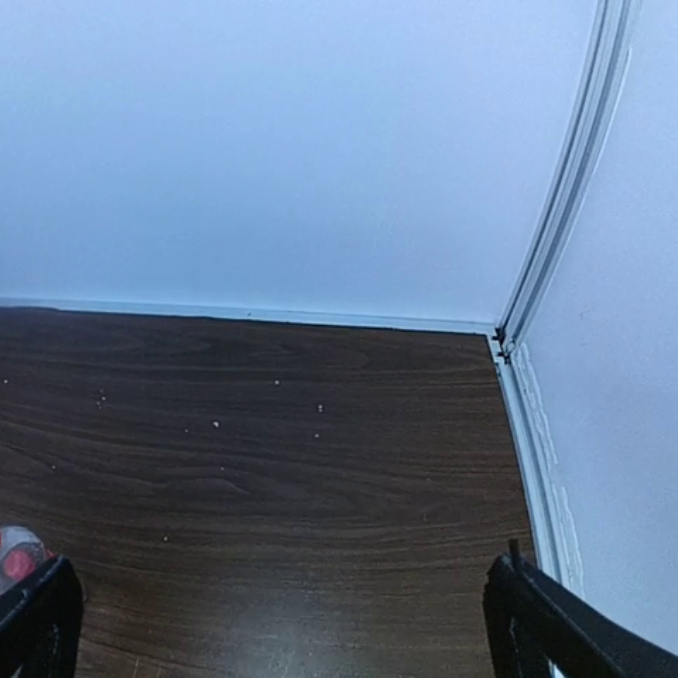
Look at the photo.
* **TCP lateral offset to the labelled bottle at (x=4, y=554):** 183 millimetres left
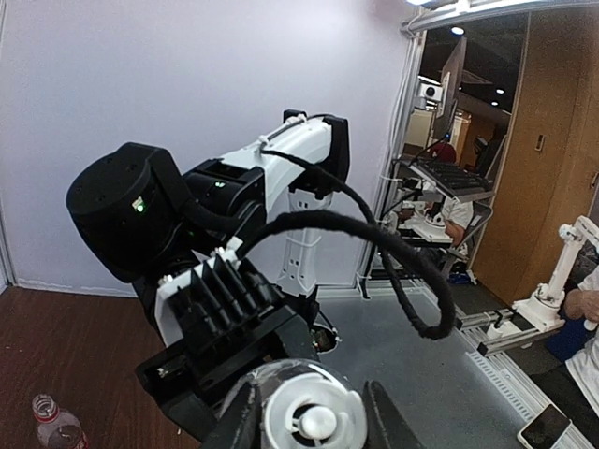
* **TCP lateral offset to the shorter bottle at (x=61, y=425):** 284 millimetres left
